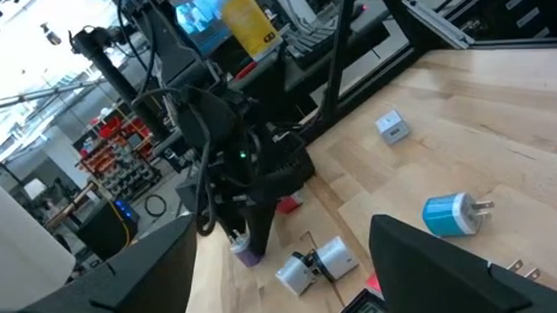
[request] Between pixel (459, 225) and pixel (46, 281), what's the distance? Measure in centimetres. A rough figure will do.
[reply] 36 cm
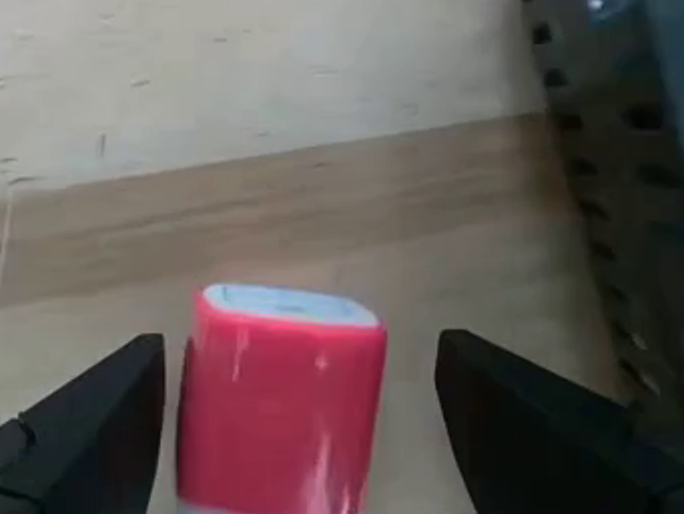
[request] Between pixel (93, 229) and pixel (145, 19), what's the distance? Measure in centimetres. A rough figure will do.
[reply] 4 cm
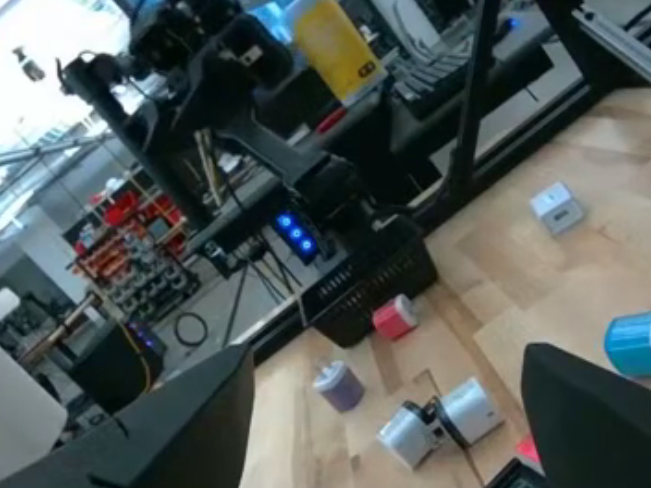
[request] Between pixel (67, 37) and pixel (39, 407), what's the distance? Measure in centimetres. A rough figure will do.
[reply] 403 cm
